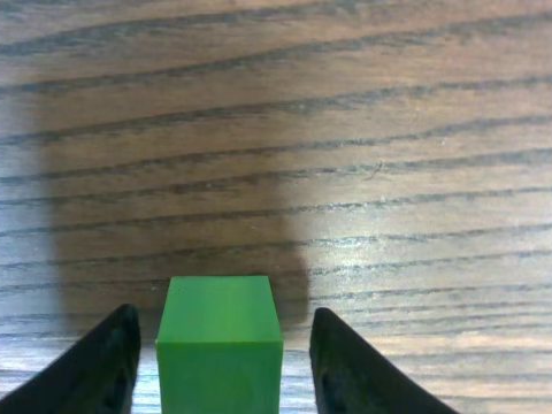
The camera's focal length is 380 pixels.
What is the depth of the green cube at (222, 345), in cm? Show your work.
True size ≈ 2.6 cm
Edge pixels: (156, 345), (283, 345)
Size in the image = 283 − 156 = 127 px
Distance = focal length × true size ÷ size in the image = 380 × 2.6 ÷ 127 = 7.8 cm
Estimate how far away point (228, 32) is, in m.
0.09
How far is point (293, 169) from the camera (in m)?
0.10
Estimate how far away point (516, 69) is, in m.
0.09
